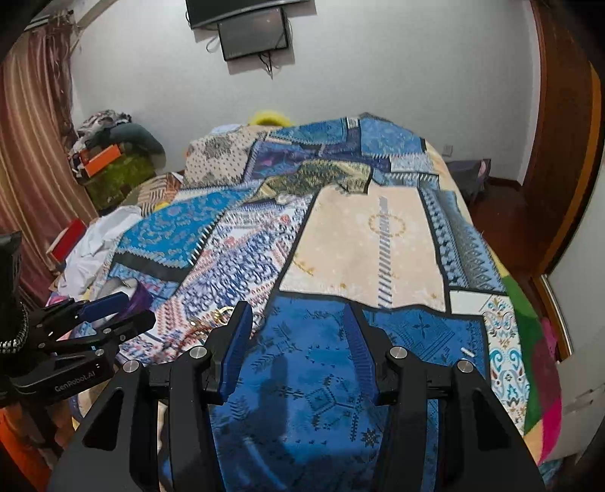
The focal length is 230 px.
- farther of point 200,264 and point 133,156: point 133,156
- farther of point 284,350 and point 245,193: point 245,193
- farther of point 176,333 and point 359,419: point 176,333
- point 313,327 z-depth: 18 cm
